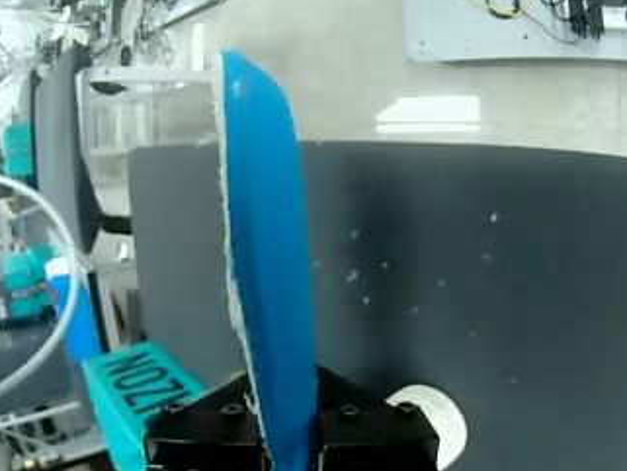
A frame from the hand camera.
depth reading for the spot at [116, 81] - 119.3 centimeters
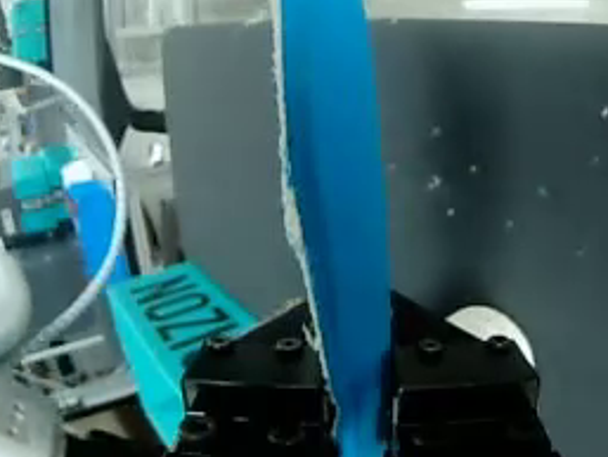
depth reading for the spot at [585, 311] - 27.3 centimeters
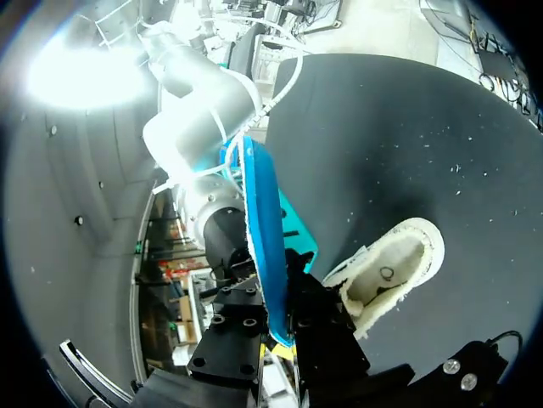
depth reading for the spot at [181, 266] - 226.1 centimeters
